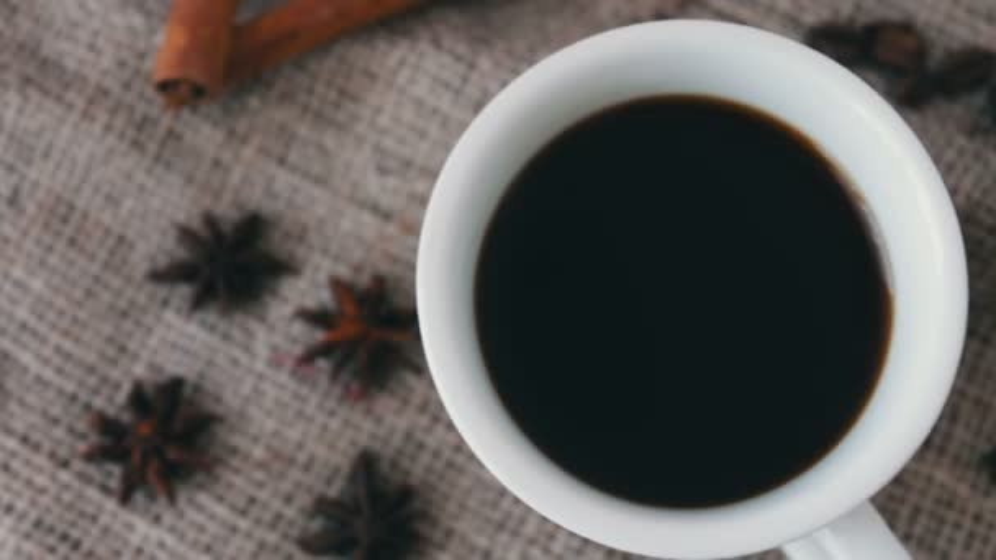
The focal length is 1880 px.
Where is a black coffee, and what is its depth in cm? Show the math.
Pixel: (682, 303)
Edge pixels: (528, 166), (836, 441)
Size in pixels = √((836 - 528)² + (441 - 166)²) = 413 px
True size ≈ 6.6 cm
Distance = focal length · true size / size in pixels = 1880 · 6.6 / 413 = 30.0 cm
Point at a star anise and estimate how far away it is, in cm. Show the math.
Pixel: (225, 262)
Edge pixels: (149, 272), (287, 262)
Size in pixels = √((287 - 149)² + (272 - 262)²) = 138 px
True size ≈ 2.6 cm
Distance = focal length · true size / size in pixels = 1880 · 2.6 / 138 = 35.4 cm
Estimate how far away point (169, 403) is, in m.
0.356
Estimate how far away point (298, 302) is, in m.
0.357
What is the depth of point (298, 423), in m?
0.356
